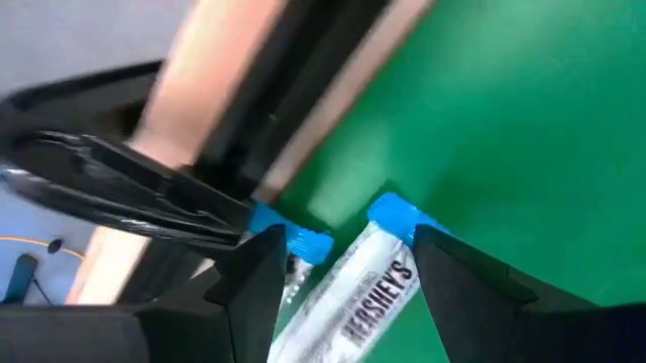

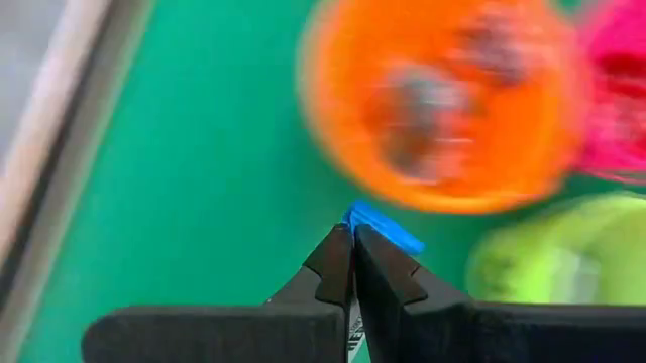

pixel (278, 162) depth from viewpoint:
31.7 cm
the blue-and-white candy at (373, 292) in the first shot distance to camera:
10.8 cm
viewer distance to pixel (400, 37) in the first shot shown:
8.7 cm
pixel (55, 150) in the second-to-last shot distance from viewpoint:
8.7 cm
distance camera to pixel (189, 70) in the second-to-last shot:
9.3 cm
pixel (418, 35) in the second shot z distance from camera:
25.8 cm
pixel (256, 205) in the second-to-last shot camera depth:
11.1 cm
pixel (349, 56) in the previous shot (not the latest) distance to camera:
9.0 cm
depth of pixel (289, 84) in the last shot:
32.8 cm
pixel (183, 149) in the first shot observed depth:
10.5 cm
